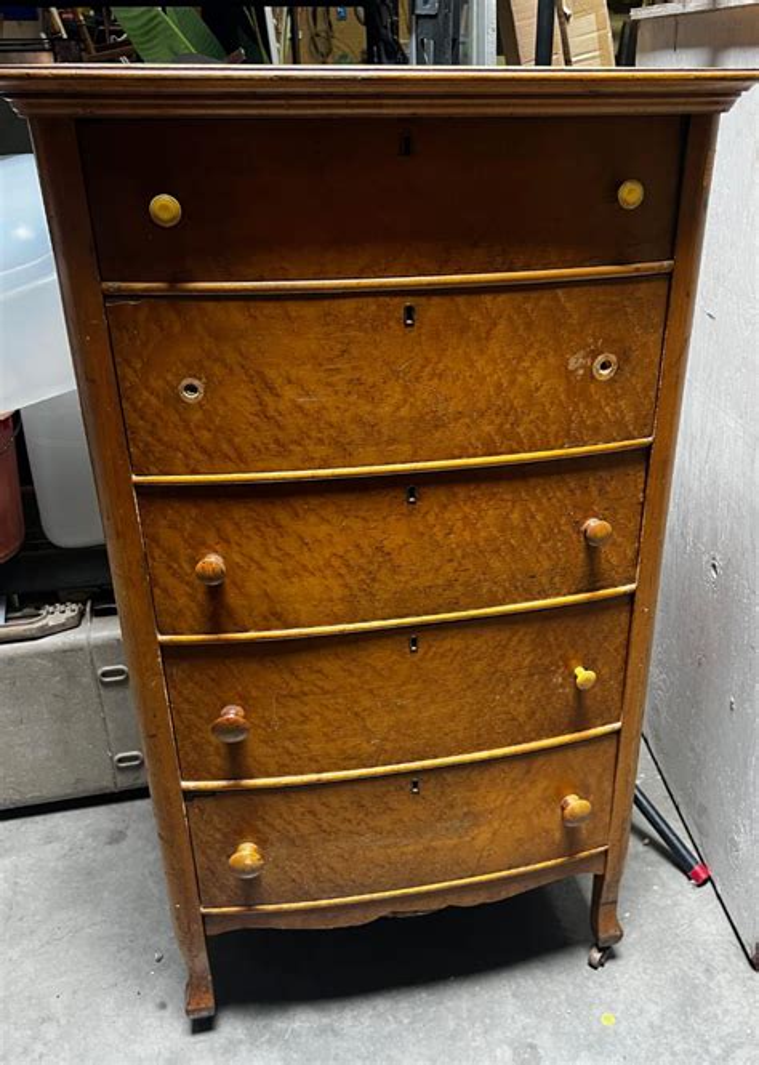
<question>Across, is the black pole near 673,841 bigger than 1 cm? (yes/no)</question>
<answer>Yes</answer>
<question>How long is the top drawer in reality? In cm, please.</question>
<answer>67 cm</answer>
